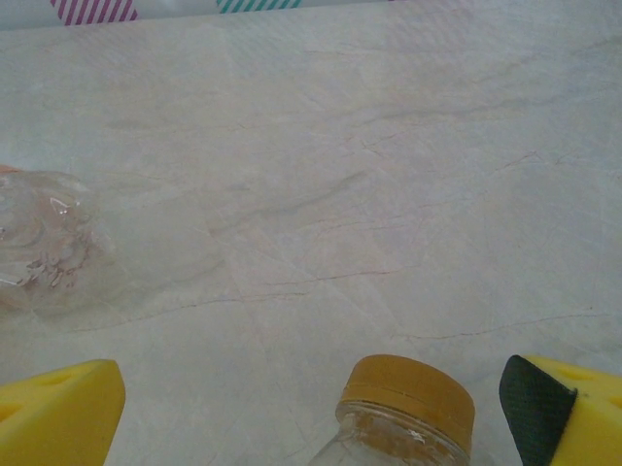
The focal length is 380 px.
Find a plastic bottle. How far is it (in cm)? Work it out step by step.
Pixel: (404, 413)
Edge pixels: (336, 410), (473, 410)
Size in pixels = 473 - 336 = 137 px
Real size ≈ 4.1 cm
Distance = focal length · real size / size in pixels = 380 · 4.1 / 137 = 11.4 cm
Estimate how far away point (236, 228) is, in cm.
20.7
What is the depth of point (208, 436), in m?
0.144
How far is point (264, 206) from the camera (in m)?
0.215
